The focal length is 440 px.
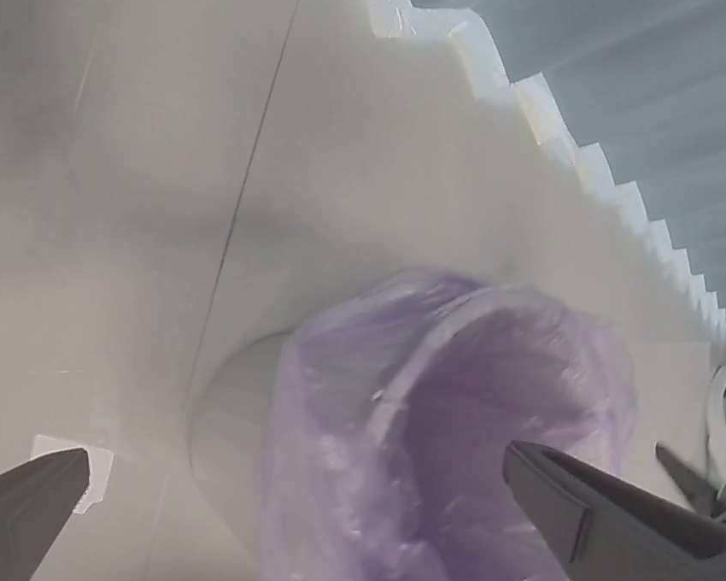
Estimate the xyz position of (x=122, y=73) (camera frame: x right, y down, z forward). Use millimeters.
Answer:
(-203, -185, 314)

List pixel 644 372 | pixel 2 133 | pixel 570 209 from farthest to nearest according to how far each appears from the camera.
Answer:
pixel 644 372, pixel 570 209, pixel 2 133

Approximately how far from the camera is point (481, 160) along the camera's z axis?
24.92 inches

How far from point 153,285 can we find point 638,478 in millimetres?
1112

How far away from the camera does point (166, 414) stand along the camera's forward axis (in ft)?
1.092

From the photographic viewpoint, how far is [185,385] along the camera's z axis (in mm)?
344

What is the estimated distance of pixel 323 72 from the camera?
17.97 inches

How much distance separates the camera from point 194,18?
0.359 m

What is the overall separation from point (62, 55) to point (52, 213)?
5.47 inches

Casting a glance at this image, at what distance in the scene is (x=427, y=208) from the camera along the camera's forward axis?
54.8cm

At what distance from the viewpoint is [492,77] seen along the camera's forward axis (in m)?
0.676

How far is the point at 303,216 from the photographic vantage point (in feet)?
1.407

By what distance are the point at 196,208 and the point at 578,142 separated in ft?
2.426

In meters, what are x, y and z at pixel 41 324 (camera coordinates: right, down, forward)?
(-0.234, 0.031, 0.273)

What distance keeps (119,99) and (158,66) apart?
0.052 metres

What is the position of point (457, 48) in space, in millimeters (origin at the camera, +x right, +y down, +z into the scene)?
(157, -369, 627)

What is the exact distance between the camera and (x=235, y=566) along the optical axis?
36.3 centimetres

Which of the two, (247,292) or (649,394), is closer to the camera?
(247,292)

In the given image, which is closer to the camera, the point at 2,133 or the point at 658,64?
the point at 2,133

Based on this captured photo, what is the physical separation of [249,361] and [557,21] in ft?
1.980

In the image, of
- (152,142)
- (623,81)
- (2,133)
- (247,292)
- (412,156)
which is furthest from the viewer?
(623,81)

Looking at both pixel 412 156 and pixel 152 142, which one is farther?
pixel 412 156

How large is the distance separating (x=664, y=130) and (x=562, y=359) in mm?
685
